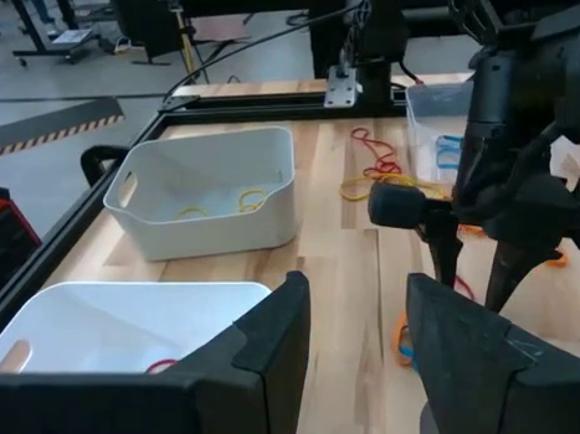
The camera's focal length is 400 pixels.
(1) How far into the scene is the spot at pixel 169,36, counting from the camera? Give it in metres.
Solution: It's 3.482 metres away.
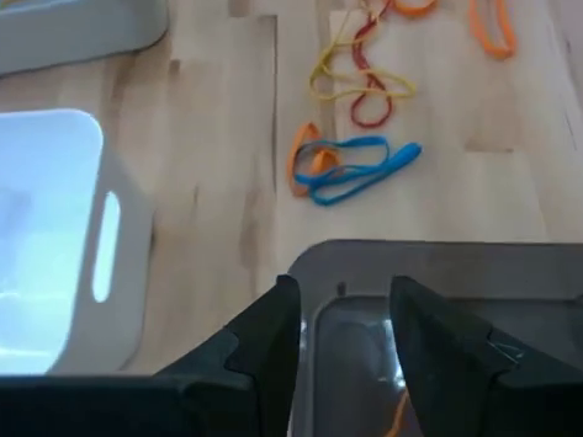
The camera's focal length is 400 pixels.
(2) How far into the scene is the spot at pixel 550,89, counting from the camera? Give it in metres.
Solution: It's 0.287 metres away.
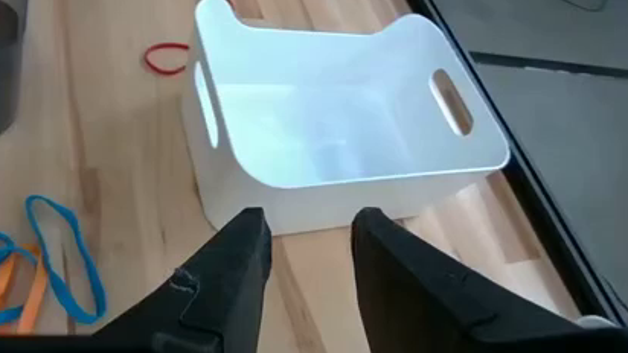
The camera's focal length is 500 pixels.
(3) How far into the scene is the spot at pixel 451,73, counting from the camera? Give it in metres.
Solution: It's 0.372 metres away.
